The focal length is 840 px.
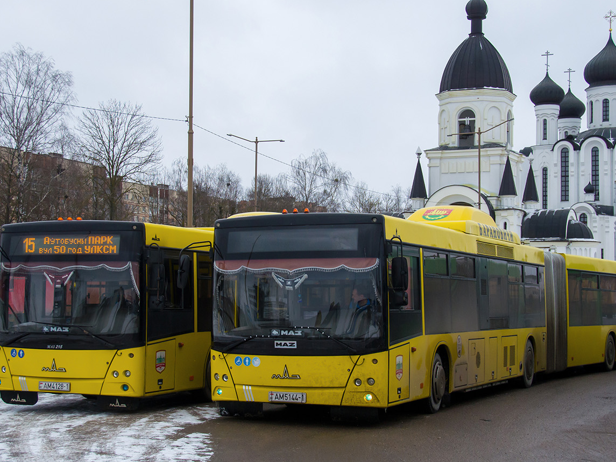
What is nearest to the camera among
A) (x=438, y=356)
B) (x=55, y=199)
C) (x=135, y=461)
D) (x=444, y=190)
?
(x=135, y=461)

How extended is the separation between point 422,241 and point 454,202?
184ft

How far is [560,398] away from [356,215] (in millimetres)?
6184

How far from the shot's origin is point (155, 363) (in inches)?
458

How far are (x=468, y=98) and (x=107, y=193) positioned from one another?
3093 cm

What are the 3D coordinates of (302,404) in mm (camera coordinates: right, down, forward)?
(-66, 2111, 10314)

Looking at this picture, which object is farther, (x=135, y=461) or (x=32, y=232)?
(x=32, y=232)

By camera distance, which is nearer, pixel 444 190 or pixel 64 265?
pixel 64 265

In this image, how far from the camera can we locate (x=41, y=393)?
43.9 ft

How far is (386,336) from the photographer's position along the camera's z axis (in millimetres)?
10220

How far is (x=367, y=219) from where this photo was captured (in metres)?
10.3

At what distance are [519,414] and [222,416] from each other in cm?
426

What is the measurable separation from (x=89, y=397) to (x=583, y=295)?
39.2ft

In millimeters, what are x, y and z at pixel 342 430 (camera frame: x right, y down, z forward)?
(428, 2444, 10367)

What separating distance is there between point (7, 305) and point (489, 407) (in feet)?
23.9

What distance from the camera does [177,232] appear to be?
41.7 ft

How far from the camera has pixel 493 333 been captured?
1433 centimetres

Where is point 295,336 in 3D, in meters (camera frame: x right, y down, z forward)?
(-0.16, 1.28, 10.23)

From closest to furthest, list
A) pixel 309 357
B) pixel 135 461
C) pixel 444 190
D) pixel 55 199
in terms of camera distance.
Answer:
1. pixel 135 461
2. pixel 309 357
3. pixel 55 199
4. pixel 444 190

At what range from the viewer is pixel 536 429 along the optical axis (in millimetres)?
10673

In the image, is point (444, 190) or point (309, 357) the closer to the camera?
point (309, 357)

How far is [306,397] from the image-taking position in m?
10.2

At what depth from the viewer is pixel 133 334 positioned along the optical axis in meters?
11.3
